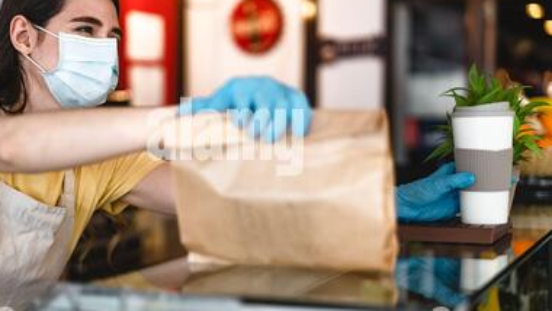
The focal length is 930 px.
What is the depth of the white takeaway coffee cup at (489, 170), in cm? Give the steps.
Edges: (485, 103), (484, 225)
Actual size ≈ 22.2 cm
Apparent size = sqrt((485 - 484)^2 + (225 - 103)^2) = 122 px
Depth = focal length * actual size / apparent size = 930 * 22.2 / 122 = 169.2 cm
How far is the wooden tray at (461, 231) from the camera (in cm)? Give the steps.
Edges: (397, 228), (509, 233)
Actual size ≈ 20.5 cm
Apparent size = sqrt((509 - 397)^2 + (233 - 228)^2) = 112 px
Depth = focal length * actual size / apparent size = 930 * 20.5 / 112 = 170.2 cm
